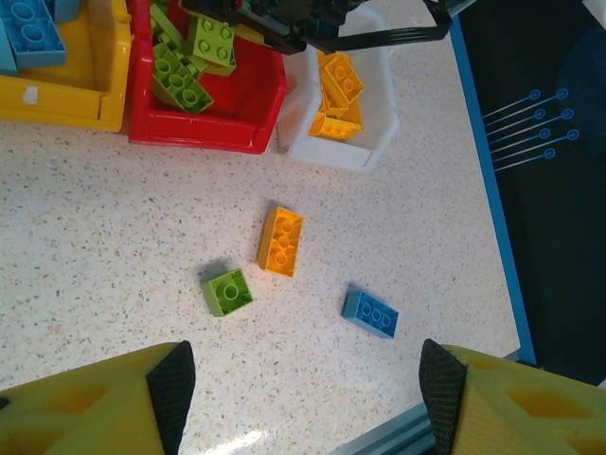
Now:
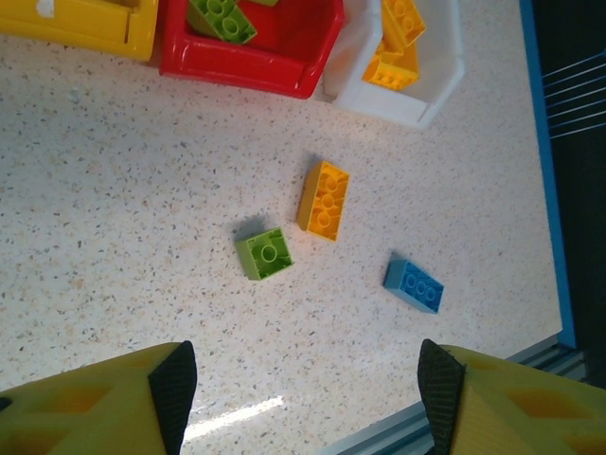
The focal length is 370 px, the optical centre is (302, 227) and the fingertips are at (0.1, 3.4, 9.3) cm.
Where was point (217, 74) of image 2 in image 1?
[179, 138]
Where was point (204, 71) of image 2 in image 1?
[168, 137]
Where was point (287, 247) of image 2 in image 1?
[248, 285]
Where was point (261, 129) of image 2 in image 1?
[222, 181]
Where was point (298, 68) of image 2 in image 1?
[251, 129]
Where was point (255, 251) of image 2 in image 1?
[218, 291]
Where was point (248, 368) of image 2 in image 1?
[216, 399]
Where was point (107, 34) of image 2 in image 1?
[82, 113]
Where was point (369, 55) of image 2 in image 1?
[313, 115]
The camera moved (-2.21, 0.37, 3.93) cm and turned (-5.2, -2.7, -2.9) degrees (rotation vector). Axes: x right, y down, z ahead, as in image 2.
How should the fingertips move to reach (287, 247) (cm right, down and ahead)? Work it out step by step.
Same point in image 1: (248, 285)
Lens distortion: small
Corrected for the turn = (248, 285) rotated by (5.2, 2.7, 2.9) degrees = (264, 248)
Shift in x = 264 - 287 = -23 px
Pixels from centre = 264 - 302 = -38 px
Depth = (focal length * move right - pixels from centre * move ahead) / shift = (370 * (-2.21) - (-38) * 3.93) / (-23) = (-817.7 - (-149.34)) / (-23) = -668.36 / (-23) = 29.1 cm
Right of the camera = (x - centre x) * depth / focal length = (287 - 302) * 29.1 / 370 = -1.2 cm
Down from the camera = (y - centre y) * depth / focal length = (247 - 227) * 29.1 / 370 = 1.6 cm
From the fingertips = (right, down, depth) - fingertips = (-1.2, 1.6, 29.1) - (0.1, 3.4, 9.3) = (-1.3, -1.8, 19.8) cm
Is that point where the fingertips would close? no
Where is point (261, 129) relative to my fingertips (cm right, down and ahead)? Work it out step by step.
Same point in image 1: (222, 181)
Lens distortion: small
Corrected for the turn = (222, 181) rotated by (5.2, 2.7, 2.9) degrees = (242, 143)
Shift in x = 242 - 261 = -19 px
Pixels from centre = 242 - 302 = -60 px
Depth = (focal length * move right - pixels from centre * move ahead) / shift = (370 * (-2.21) - (-60) * 3.93) / (-19) = (-817.7 - (-235.8)) / (-19) = -581.9 / (-19) = 30.6 cm
Right of the camera = (x - centre x) * depth / focal length = (261 - 302) * 30.6 / 370 = -3.4 cm
Down from the camera = (y - centre y) * depth / focal length = (129 - 227) * 30.6 / 370 = -8.1 cm
From the fingertips = (right, down, depth) - fingertips = (-3.4, -8.1, 30.6) - (0.1, 3.4, 9.3) = (-3.5, -11.5, 21.3) cm
Is that point where the fingertips would close? no
